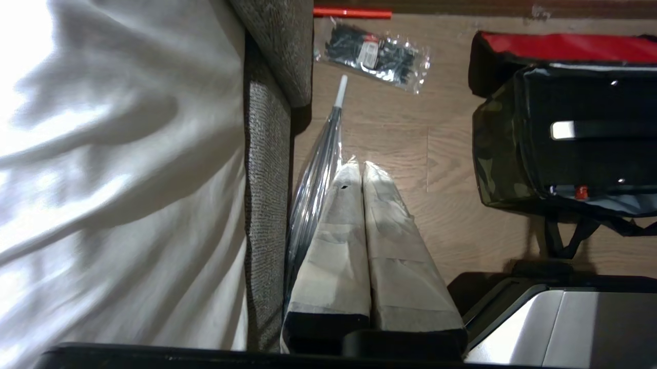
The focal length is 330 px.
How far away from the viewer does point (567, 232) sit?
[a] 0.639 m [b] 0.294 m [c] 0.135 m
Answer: [a] 0.639 m
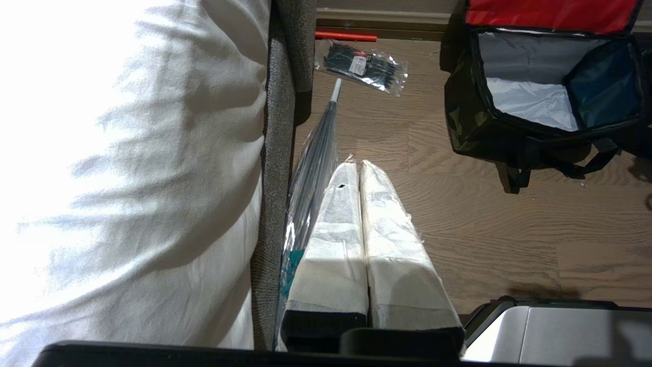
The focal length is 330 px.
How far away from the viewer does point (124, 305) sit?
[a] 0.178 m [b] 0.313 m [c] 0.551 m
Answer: [a] 0.178 m
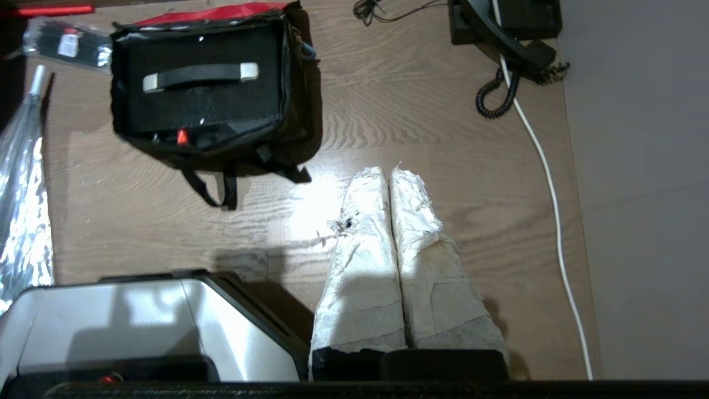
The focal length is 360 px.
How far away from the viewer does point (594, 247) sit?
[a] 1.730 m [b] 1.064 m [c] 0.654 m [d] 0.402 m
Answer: [c] 0.654 m
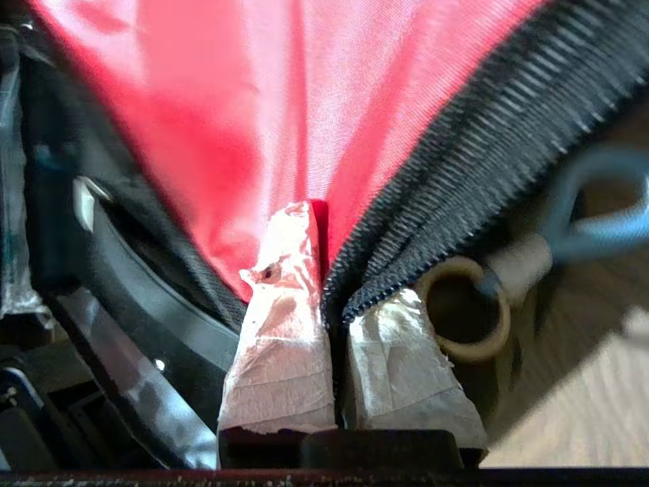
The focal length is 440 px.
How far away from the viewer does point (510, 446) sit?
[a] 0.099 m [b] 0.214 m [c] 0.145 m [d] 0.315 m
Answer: [d] 0.315 m
